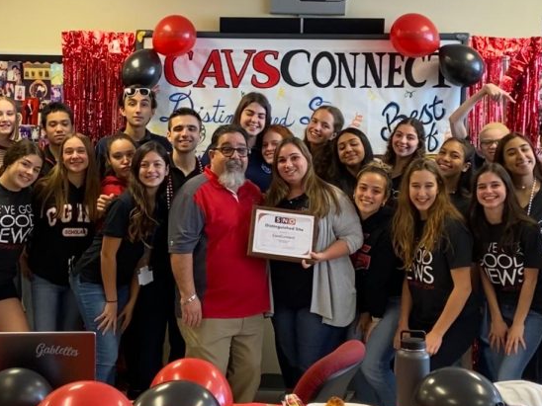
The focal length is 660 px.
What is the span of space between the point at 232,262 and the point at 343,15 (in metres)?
2.43

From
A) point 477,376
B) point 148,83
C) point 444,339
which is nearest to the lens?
point 477,376

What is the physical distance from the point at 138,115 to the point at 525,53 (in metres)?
2.81

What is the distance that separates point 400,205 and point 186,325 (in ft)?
4.08

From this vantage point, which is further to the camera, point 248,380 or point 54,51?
point 54,51

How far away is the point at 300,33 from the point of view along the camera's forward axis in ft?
15.7

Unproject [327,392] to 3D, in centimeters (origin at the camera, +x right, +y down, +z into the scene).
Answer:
(20, 66, 231)

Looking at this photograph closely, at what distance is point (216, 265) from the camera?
3294 millimetres

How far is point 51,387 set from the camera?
1.79 m

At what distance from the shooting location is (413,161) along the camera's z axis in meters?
3.36

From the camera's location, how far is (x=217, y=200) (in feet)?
10.7

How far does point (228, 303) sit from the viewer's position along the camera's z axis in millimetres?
3297

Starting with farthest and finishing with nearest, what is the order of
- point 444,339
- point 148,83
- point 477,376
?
1. point 148,83
2. point 444,339
3. point 477,376

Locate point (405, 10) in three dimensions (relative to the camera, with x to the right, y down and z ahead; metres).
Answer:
(1.00, -1.44, 4.91)

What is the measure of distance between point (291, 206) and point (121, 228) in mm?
891

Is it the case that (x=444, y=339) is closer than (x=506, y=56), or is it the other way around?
(x=444, y=339)

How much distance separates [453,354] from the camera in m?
3.31

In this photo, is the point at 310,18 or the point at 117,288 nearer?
the point at 117,288

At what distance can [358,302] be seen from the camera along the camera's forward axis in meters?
3.54

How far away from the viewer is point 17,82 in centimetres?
484

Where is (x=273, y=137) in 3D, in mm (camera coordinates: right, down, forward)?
(13, -377, 3783)

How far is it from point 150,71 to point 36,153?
130cm

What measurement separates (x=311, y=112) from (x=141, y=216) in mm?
1857
